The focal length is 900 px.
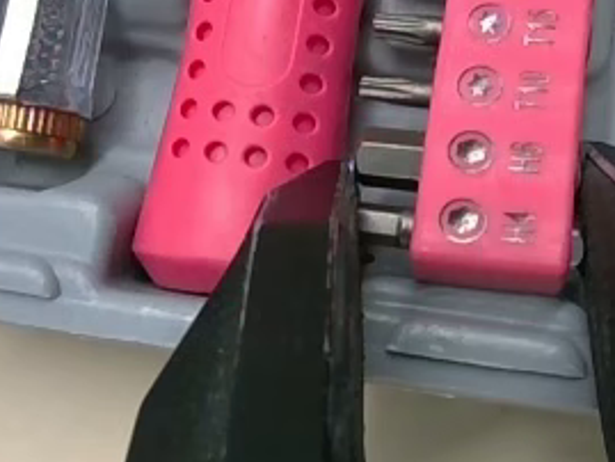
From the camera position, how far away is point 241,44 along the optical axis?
0.101 m

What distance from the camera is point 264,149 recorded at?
0.329ft

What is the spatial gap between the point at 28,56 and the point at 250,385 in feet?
0.206

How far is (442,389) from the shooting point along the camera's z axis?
93 mm

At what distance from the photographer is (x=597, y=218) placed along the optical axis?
0.290ft

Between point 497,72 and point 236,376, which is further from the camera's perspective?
point 497,72

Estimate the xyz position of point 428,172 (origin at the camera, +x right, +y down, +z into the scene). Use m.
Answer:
(0.013, -0.006, 0.095)

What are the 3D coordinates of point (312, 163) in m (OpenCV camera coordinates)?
(0.001, -0.008, 0.101)

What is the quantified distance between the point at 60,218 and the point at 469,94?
0.047m

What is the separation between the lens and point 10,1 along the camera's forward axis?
112 mm

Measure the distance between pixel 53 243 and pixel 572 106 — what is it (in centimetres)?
5.8

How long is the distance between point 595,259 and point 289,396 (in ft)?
0.130

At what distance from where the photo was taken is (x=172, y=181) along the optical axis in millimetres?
102

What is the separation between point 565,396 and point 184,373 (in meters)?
0.041

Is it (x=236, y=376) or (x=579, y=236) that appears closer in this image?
(x=236, y=376)

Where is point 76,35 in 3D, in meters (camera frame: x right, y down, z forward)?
(-0.028, -0.024, 0.112)

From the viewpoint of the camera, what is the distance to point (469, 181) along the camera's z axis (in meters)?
0.094

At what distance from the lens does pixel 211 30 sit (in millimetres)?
105

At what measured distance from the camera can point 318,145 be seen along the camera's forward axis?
10.2 cm

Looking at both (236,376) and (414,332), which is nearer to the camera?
(236,376)
